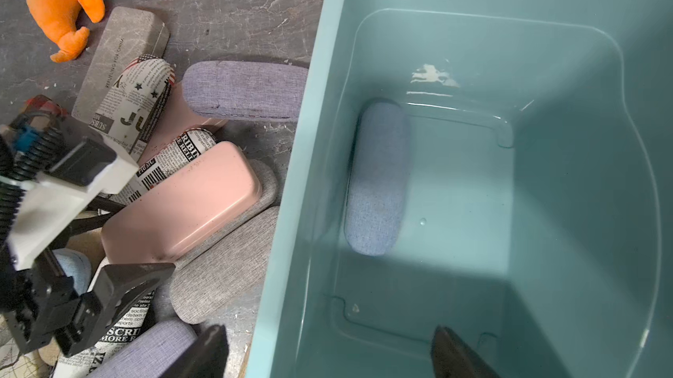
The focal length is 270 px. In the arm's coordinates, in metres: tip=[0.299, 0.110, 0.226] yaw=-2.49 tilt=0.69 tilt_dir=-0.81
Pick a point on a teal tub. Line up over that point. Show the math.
Teal tub: pixel (549, 60)
Going straight down, the gripper lands at: (351, 279)
Error right in the image ≈ 0.172 m
Error up in the image ≈ 0.177 m
Image right, in the arm's axes = (cos(yaw), sin(yaw)) = (cos(-2.49), sin(-2.49)) = (-0.795, -0.606)
Image up, in the arm's axes = (-sin(yaw), cos(yaw)) = (0.606, -0.795)
Move = error right × image right + error up × image up = 0.172 × (-0.795, -0.606) + 0.177 × (0.606, -0.795) = (-0.029, -0.245) m
New position = tip + move = (0.299, 0.110) + (-0.029, -0.245) = (0.270, -0.135) m
Length of the move = √((-0.029)² + (-0.245)²) = 0.247 m
Already lined up (within 0.02 m)? 0.247 ≥ 0.02, so no
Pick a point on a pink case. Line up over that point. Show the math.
Pink case: pixel (211, 190)
Going straight down, the gripper lands at: (351, 279)
Error right in the image ≈ -0.140 m
Error up in the image ≈ 0.083 m
Image right, in the arm's axes = (cos(yaw), sin(yaw)) = (cos(-2.49), sin(-2.49)) = (-0.795, -0.606)
Image up, in the arm's axes = (-sin(yaw), cos(yaw)) = (0.606, -0.795)
Move = error right × image right + error up × image up = -0.140 × (-0.795, -0.606) + 0.083 × (0.606, -0.795) = (0.162, 0.019) m
New position = tip + move = (0.299, 0.110) + (0.162, 0.019) = (0.461, 0.129) m
Length of the move = √(0.162² + 0.019²) = 0.163 m
Already lined up (within 0.02 m)? 0.163 ≥ 0.02, so no
